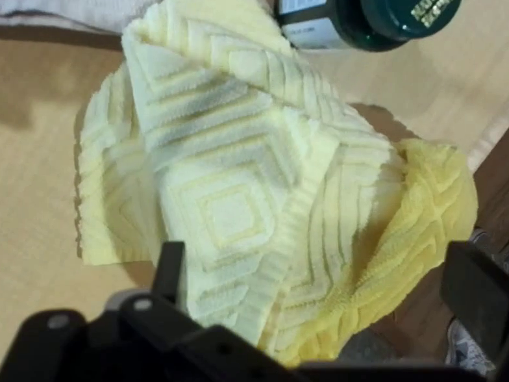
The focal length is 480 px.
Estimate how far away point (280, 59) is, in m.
0.247
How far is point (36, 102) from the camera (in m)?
0.262
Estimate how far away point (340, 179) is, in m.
0.240
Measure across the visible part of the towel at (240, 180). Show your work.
True span: about 19.5 cm
Edges: (109, 75), (396, 306)
Span in pixels = sqrt((396 - 109)^2 + (306 - 75)^2) = 368 px
